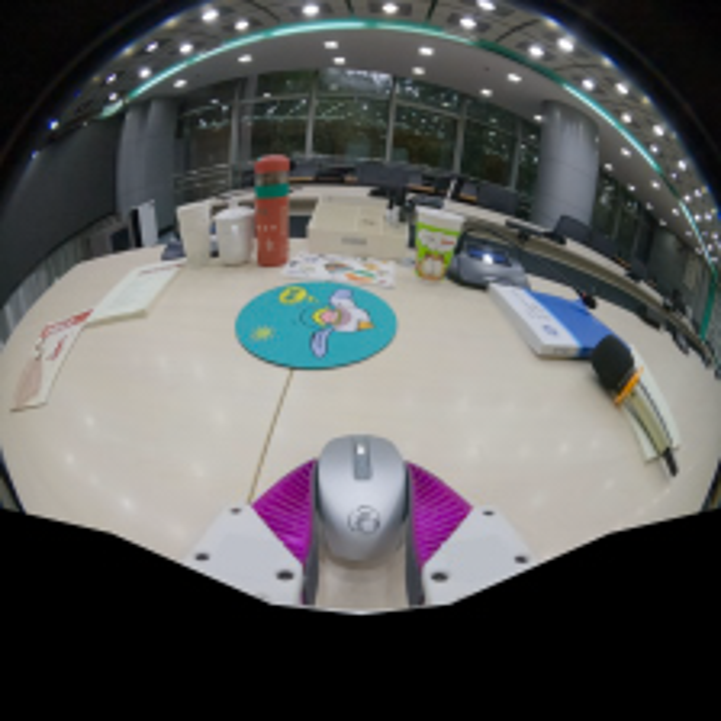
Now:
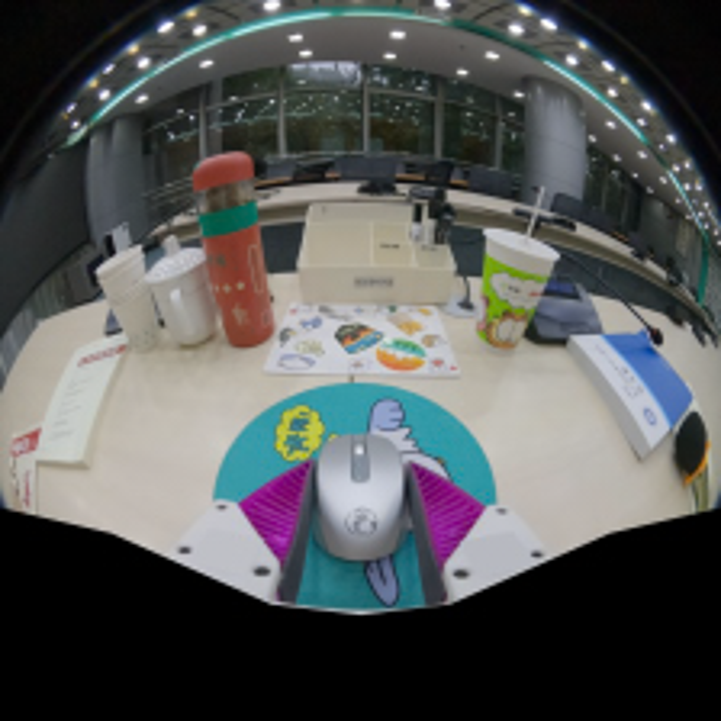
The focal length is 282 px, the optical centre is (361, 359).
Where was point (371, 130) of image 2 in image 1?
[395, 140]
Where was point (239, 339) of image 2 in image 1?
[266, 260]
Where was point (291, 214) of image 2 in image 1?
[305, 207]
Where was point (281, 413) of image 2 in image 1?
[285, 289]
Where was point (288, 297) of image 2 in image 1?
[298, 249]
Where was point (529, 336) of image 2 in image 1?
[453, 278]
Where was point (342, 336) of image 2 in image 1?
[328, 266]
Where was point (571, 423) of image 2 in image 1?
[468, 319]
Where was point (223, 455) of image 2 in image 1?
[248, 302]
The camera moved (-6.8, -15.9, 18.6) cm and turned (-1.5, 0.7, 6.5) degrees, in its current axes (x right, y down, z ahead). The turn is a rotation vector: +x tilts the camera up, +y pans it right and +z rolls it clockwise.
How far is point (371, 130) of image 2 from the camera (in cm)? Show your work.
Match in image 1: (395, 140)
Lens distortion: too large to triangulate
Estimated depth ~ 353.7 cm
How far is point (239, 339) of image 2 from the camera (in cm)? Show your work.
Match in image 1: (266, 260)
Lens distortion: too large to triangulate
Estimated depth ~ 31.2 cm
